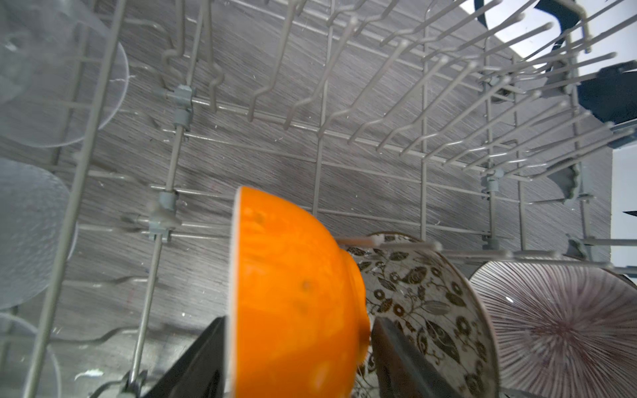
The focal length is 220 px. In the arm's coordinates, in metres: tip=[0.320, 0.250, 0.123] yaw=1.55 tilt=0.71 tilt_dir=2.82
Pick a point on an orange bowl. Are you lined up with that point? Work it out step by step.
Orange bowl: at (293, 293)
Where the gripper would land if lowered vertically: (308, 328)
Error right in the image ≈ -0.011 m
Error up in the image ≈ 0.017 m
Image right, in the arm's axes = (cos(yaw), sin(yaw)) = (cos(1.55), sin(1.55)) = (0.021, 1.000)
Image up, in the arm's axes = (-sin(yaw), cos(yaw)) = (-1.000, 0.021)
Move = error right · image right + error up · image up = -0.011 · (0.021, 1.000) + 0.017 · (-1.000, 0.021) = (-0.017, -0.011) m
Goal = tip + move = (0.320, 0.250) + (-0.017, -0.011) = (0.303, 0.239) m
Length of the move = √((-0.017)² + (-0.011)²) = 0.02025 m
Lined up (within 0.02 m)? 0.02025 ≥ 0.02, so no
